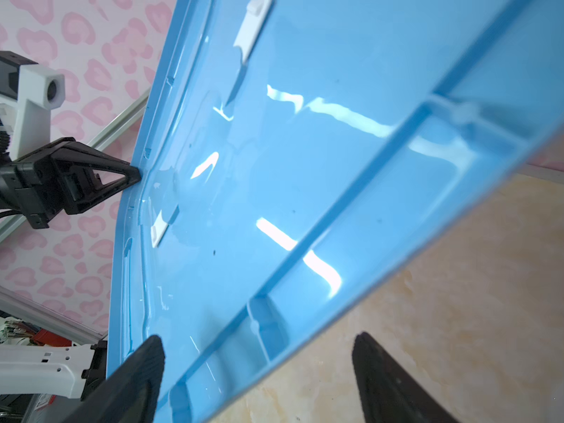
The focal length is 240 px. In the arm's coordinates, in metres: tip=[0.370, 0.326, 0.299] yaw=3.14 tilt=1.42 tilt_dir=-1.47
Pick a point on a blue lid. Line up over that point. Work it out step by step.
Blue lid: at (312, 157)
Spot straight below the gripper: (253, 347)
Offset right in the picture: about 0.051 m
Offset up in the picture: about 0.028 m
Picture right, in the arm's axes = (cos(yaw), sin(yaw)) = (cos(3.14), sin(3.14)) = (-1.000, 0.002)
Picture up, in the arm's axes = (-sin(yaw), cos(yaw)) = (-0.002, -1.000)
Move = offset right * picture right + offset up * picture up = 0.051 * (-1.000, 0.002) + 0.028 * (-0.002, -1.000) = (-0.051, -0.028) m
New position = tip + move = (0.370, 0.326) + (-0.051, -0.028) = (0.319, 0.298) m
Distance to move = sqrt((-0.051)^2 + (-0.028)^2) = 0.058 m
Already lined up (within 0.02 m)? 0.058 >= 0.02, so no
